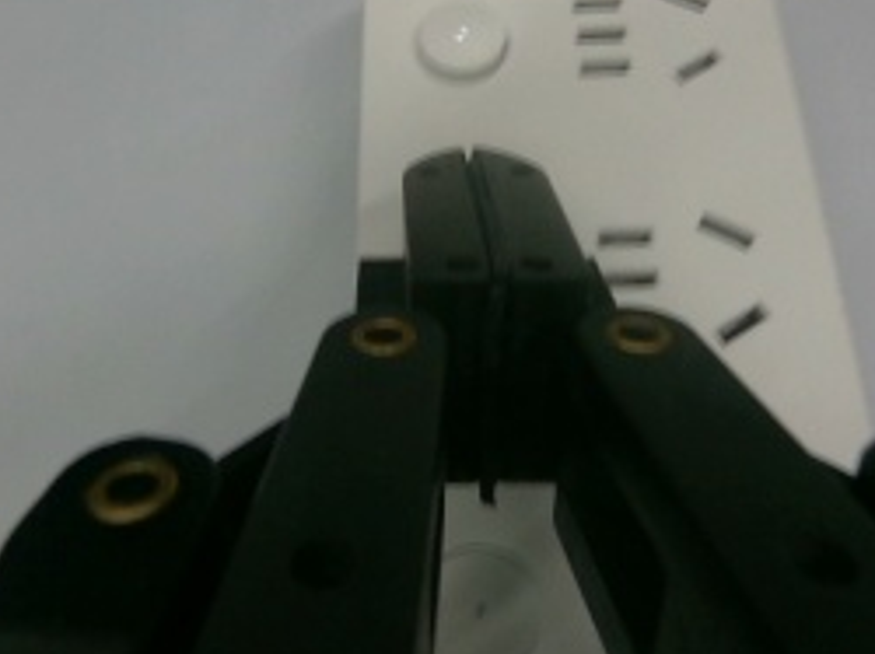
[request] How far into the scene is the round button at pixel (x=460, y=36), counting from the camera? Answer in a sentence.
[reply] In this image, the depth of the round button at pixel (x=460, y=36) is roughly 0.126 m.
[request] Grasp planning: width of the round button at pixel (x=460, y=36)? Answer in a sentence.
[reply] A gripper closing on the round button at pixel (x=460, y=36) needs an opening of about 0.015 m.
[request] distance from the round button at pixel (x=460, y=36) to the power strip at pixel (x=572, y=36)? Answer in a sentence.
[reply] The Euclidean distance from the round button at pixel (x=460, y=36) to the power strip at pixel (x=572, y=36) measures 0.019 m.
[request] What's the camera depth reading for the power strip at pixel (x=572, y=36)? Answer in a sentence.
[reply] Seen from the camera, the power strip at pixel (x=572, y=36) lies at a depth of 0.126 m.
